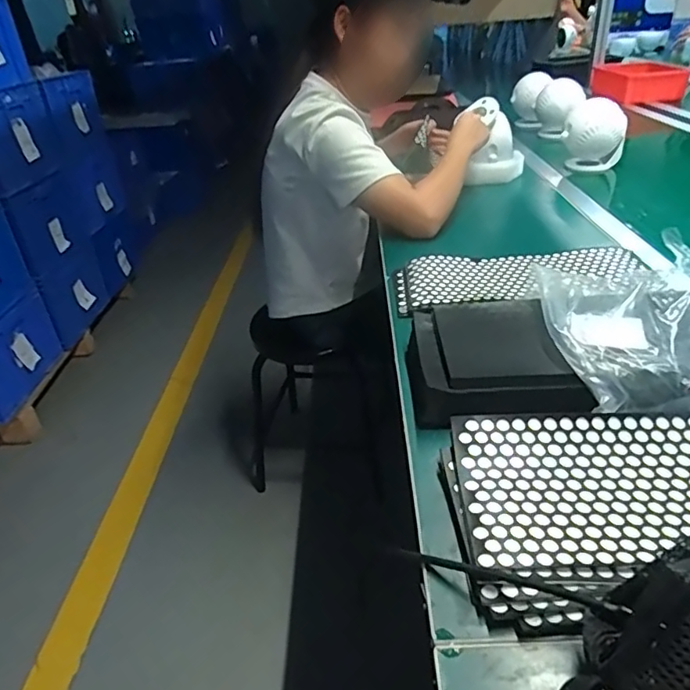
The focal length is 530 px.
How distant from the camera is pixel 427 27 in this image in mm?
950

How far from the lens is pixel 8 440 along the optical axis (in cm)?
163.7

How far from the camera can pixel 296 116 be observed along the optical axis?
91.0 cm

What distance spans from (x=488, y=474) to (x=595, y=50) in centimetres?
197.5

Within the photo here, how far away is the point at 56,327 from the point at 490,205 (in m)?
1.448

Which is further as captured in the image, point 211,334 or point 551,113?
point 211,334

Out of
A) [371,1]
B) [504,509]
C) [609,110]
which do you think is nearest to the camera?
[504,509]

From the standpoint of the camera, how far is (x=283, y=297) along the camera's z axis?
3.696 ft

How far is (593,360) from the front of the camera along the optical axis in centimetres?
46.1

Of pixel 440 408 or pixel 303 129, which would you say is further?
pixel 303 129

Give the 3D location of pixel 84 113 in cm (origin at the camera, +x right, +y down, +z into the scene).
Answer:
(-101.8, -90.5, 207.0)

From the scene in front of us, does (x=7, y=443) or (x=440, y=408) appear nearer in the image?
(x=440, y=408)

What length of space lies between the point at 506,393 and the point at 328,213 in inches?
25.08

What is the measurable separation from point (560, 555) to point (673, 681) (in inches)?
4.38

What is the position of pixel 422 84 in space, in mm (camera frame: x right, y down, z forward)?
(322, -1086, 2209)

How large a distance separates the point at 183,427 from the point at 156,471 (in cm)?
17.3

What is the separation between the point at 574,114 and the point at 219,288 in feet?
5.054

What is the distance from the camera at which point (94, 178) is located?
81.62 inches

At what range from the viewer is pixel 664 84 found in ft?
5.244

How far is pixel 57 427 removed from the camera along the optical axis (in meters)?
1.820

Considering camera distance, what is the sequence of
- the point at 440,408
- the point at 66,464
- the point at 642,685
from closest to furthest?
the point at 642,685, the point at 440,408, the point at 66,464

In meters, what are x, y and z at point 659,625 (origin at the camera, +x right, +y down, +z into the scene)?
(0.147, 0.131, 0.248)

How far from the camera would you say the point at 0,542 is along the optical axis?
1.694 metres
